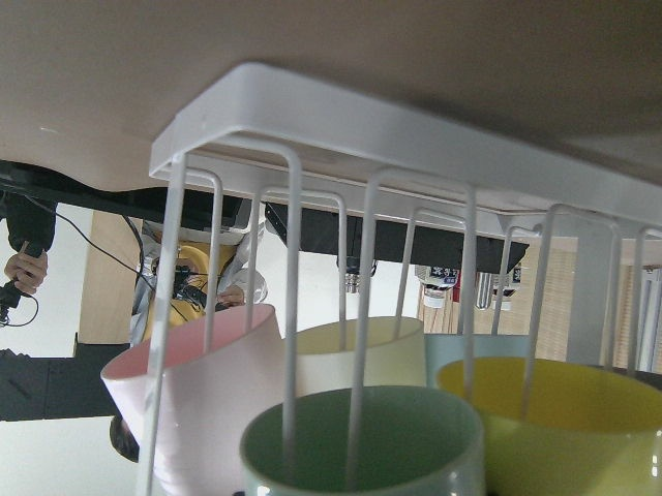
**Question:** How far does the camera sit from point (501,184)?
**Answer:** 14.0cm

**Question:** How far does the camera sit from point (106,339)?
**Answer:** 100.5cm

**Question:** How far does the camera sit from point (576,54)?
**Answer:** 8.2cm

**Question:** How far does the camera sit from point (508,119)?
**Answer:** 12.2cm

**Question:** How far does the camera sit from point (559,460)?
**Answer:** 13.5cm

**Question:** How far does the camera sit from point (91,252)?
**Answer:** 97.6cm

